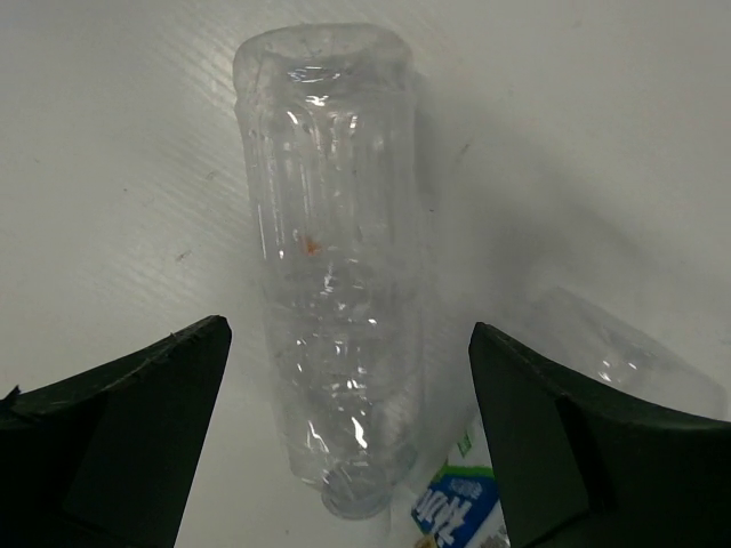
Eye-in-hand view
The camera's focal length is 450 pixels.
Prompt: What's the depth of the blue label at [457, 510] in this frame?
Response: Looks like 18.8 centimeters.

Prompt: How much distance separates the camera from point [141, 364]?
Response: Estimated at 10.0 centimeters.

Prompt: How far away from the viewer does point [419, 409] sit?
Response: Around 22.9 centimeters.

Prompt: Need the closer of point [125, 516] and point [642, 98] to the camera.
Response: Should be point [125, 516].

Prompt: What distance separates the blue label at [457, 510] from point [625, 98]?
Response: Close to 18.9 centimeters.

Prompt: Find the depth of point [625, 98].
Response: It's roughly 18.9 centimeters from the lens.

Prompt: Report the depth value at point [495, 210].
Response: Around 20.2 centimeters.

Prompt: What's the z-distance of point [629, 96] from the camera?
Response: About 18.9 centimeters from the camera.

